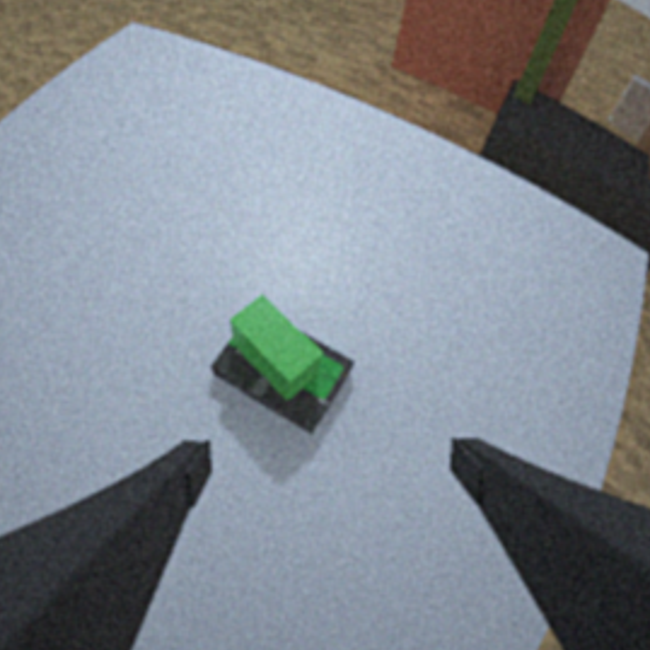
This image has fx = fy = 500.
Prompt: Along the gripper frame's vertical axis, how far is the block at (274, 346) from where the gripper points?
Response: up 0.7 cm

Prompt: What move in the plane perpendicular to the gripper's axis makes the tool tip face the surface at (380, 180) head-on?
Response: right 7.0 cm and up 16.0 cm

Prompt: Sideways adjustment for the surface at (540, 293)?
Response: right 22.5 cm

